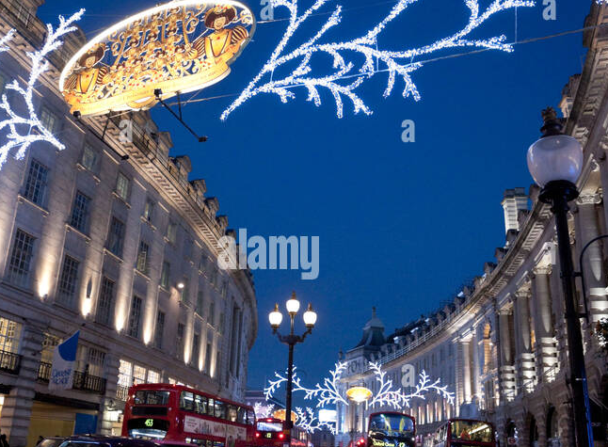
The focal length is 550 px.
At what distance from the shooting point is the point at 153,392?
66.0 ft

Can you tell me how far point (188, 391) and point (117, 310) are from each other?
12.3 metres

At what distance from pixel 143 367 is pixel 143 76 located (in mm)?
22881

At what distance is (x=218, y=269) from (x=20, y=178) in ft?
84.8

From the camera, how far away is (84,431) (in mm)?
26164

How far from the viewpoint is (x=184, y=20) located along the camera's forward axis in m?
14.2

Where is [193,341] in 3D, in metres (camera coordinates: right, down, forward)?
(-8.79, 9.34, 41.50)

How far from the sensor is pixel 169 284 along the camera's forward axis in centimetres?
3802

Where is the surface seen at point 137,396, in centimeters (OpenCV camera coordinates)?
(-665, 691, 2057)

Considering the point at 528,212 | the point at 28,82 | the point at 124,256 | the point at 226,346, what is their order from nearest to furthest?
1. the point at 28,82
2. the point at 124,256
3. the point at 528,212
4. the point at 226,346

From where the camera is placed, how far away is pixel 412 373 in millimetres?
78616

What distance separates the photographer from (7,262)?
23.9m

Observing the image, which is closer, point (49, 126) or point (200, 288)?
point (49, 126)

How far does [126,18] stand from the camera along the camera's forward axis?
1627cm

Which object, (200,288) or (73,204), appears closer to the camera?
(73,204)

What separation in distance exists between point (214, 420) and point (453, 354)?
46.5 meters

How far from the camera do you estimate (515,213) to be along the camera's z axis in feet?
180

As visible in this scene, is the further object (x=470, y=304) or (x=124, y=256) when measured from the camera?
(x=470, y=304)

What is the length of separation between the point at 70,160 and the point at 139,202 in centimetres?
685

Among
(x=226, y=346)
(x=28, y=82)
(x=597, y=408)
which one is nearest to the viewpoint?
(x=597, y=408)

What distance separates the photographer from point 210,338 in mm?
45534

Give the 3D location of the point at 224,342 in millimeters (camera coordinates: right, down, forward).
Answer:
(-7648, 11338, 50123)

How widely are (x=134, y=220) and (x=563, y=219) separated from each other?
3132 centimetres
